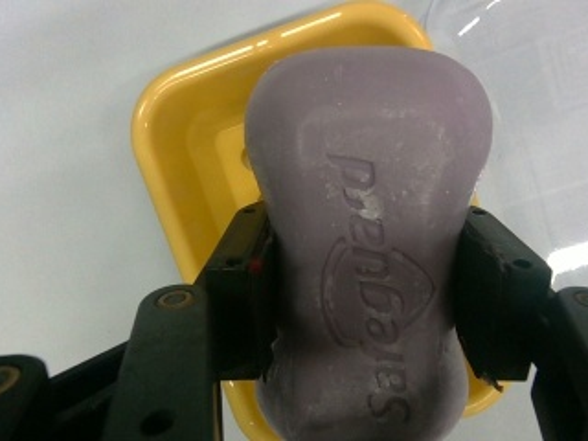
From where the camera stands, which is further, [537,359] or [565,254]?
[565,254]

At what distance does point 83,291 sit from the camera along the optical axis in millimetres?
168

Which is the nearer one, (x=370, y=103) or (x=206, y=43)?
(x=370, y=103)

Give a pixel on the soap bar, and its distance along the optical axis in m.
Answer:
(366, 248), 0.069 m

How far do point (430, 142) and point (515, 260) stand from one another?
2.6 cm

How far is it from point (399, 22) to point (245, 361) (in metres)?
0.093

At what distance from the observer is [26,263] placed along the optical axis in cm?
16.9

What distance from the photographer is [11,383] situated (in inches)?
2.26

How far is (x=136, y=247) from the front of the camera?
163 millimetres

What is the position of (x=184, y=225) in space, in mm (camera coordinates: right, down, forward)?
(-33, 1, 124)

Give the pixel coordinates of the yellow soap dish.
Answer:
(182, 118)

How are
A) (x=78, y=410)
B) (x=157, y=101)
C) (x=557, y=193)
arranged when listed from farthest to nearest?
(x=557, y=193), (x=157, y=101), (x=78, y=410)

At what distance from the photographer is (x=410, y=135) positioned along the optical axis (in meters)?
0.065

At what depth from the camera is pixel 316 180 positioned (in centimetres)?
6.8

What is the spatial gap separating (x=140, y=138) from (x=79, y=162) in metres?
0.057

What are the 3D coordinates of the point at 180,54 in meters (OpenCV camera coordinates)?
(-0.041, -0.061, 0.150)

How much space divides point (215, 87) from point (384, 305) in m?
0.088

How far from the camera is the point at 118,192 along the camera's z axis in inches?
6.31

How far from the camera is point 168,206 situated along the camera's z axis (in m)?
0.121
